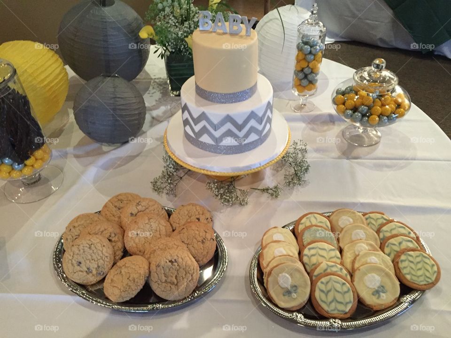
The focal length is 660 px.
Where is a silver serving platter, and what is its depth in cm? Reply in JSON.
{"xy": [326, 323], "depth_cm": 133.4}
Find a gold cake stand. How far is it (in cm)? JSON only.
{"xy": [225, 174], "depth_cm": 155.7}
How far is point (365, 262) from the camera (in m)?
1.377
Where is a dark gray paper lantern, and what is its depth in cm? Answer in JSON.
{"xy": [109, 109], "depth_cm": 169.5}
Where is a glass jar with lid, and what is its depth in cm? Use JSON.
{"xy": [369, 103], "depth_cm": 173.3}
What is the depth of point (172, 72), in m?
1.943
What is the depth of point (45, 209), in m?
1.628
